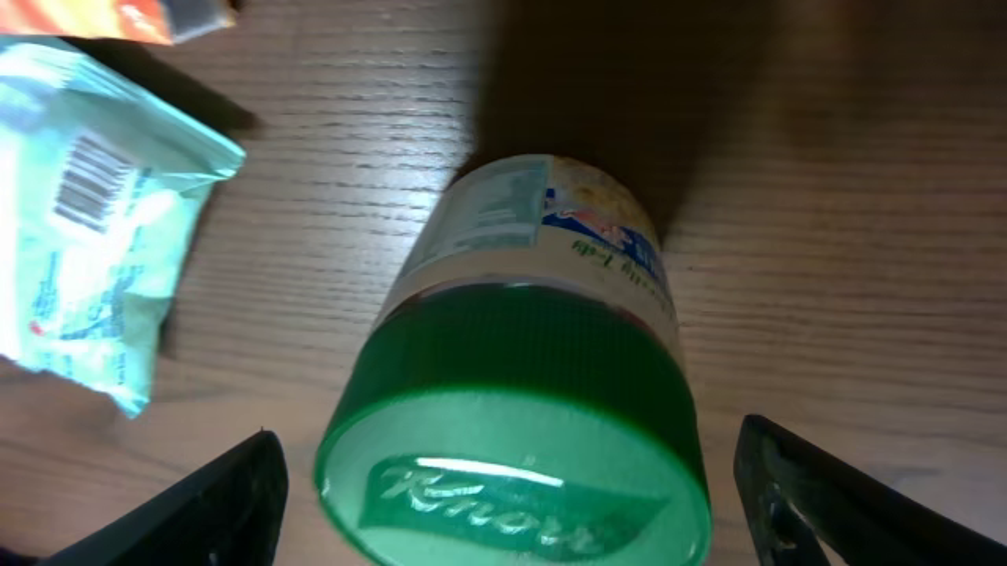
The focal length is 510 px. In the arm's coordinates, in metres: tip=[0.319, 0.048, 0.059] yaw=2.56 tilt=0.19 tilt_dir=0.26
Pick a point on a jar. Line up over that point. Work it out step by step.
Jar: pixel (535, 316)
Going straight down, the gripper lands at: (497, 468)
Gap right in the image ~ 0.006 m
Gap up in the image ~ 0.033 m
Image right, in the arm's axes = (cos(yaw), sin(yaw)) = (cos(2.56), sin(2.56)) = (-0.836, 0.549)
Image up, in the arm's axes = (-sin(yaw), cos(yaw)) = (-0.549, -0.836)
Move = gap right * image right + gap up * image up = 0.006 * (-0.836, 0.549) + 0.033 * (-0.549, -0.836) = (-0.023, -0.024) m
New position = tip + move = (0.319, 0.048) + (-0.023, -0.024) = (0.296, 0.024) m
Length of the move = sqrt((-0.023)**2 + (-0.024)**2) = 0.033 m
Already lined up (within 0.02 m)? 0.033 >= 0.02, so no
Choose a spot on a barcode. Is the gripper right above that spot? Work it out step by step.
Barcode: pixel (87, 175)
Going straight down, the gripper lands at: (497, 468)
Gap right in the image ~ -0.112 m
Gap up in the image ~ 0.034 m
Image right, in the arm's axes = (cos(yaw), sin(yaw)) = (cos(2.56), sin(2.56)) = (-0.836, 0.549)
Image up, in the arm's axes = (-sin(yaw), cos(yaw)) = (-0.549, -0.836)
Move = gap right * image right + gap up * image up = -0.112 * (-0.836, 0.549) + 0.034 * (-0.549, -0.836) = (0.075, -0.090) m
New position = tip + move = (0.319, 0.048) + (0.075, -0.090) = (0.394, -0.042) m
Length of the move = sqrt(0.075**2 + (-0.090)**2) = 0.117 m
Lined up (within 0.02 m)? 0.117 >= 0.02, so no
